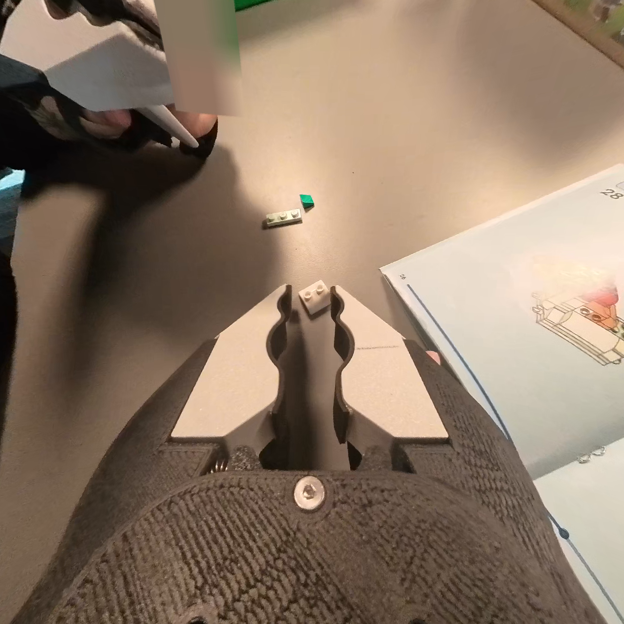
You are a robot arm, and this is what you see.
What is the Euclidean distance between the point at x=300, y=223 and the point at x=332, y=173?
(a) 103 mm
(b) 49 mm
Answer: b
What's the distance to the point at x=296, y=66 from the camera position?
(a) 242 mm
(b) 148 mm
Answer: a
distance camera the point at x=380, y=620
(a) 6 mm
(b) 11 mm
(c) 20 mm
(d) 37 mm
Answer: d
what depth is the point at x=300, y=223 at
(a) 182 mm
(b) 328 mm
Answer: a
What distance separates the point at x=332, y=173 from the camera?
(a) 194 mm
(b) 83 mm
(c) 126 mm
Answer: a
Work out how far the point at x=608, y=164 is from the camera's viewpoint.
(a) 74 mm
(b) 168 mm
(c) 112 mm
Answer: b
